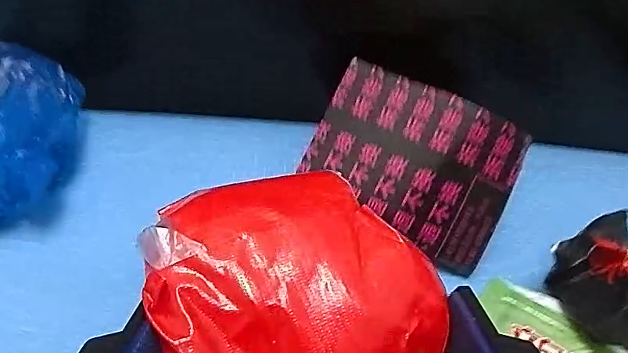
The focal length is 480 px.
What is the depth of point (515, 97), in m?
0.201
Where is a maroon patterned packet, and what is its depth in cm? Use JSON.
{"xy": [428, 158], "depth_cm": 16.6}
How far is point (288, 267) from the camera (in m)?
0.103
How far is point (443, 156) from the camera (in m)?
0.165
